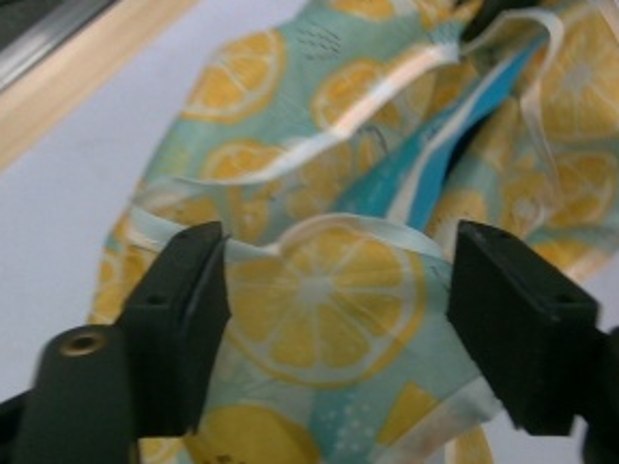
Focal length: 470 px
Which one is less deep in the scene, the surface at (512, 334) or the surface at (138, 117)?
The surface at (512, 334).
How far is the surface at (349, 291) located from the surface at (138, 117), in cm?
34.6 centimeters.
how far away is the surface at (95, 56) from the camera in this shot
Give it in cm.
42.5 centimeters.
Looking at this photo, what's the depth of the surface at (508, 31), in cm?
18.1 centimeters.
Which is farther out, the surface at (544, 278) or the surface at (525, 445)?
The surface at (525, 445).
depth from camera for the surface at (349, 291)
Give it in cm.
11.8 centimeters.
